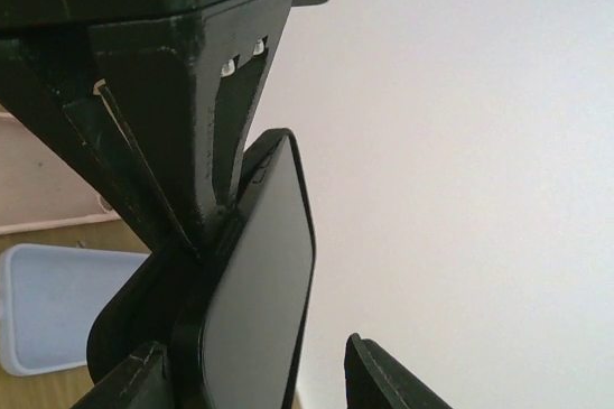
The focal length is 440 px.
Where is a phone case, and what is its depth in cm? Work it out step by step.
Position in the image: (55, 290)
Endpoints: (71, 248), (71, 366)
Span in pixels = 366 - 248 = 118 px
Actual span: about 7.6 cm
Depth = focal length * actual span / span in pixels = 440 * 7.6 / 118 = 28.3 cm
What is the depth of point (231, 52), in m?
0.09
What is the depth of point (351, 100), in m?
0.50
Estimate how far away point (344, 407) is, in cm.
53.2
